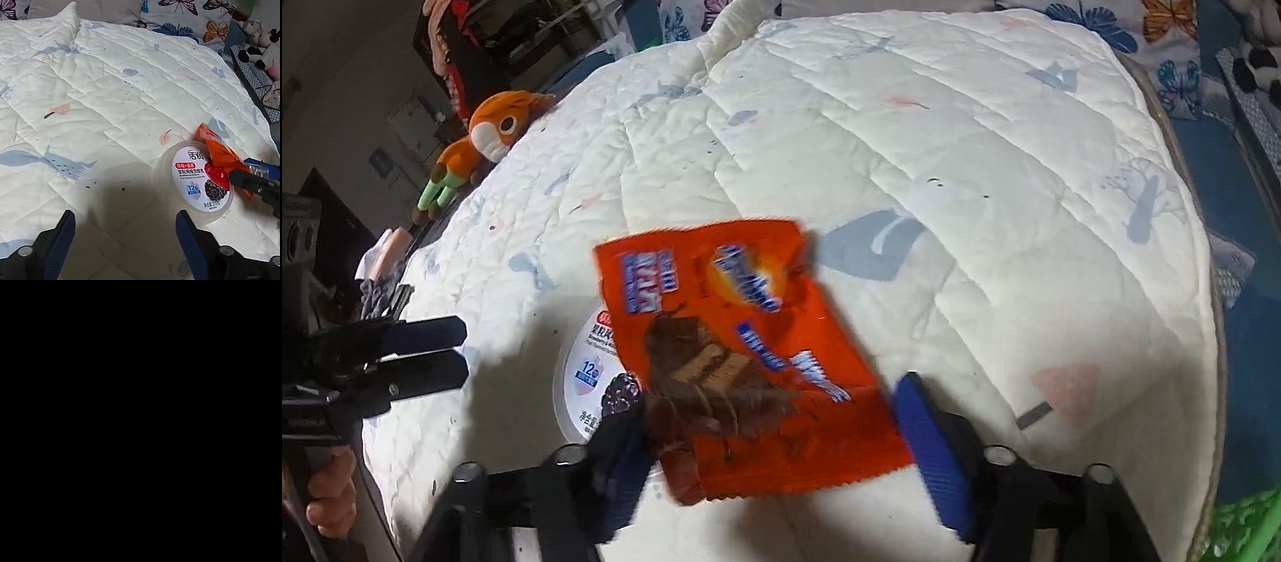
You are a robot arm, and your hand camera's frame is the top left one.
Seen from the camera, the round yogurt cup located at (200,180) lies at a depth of eighteen centimetres.
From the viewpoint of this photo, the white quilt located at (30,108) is nineteen centimetres away.
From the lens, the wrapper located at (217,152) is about nineteen centimetres away.
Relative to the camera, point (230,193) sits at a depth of nineteen centimetres.
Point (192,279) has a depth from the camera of fourteen centimetres.
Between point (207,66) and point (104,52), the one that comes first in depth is point (104,52).
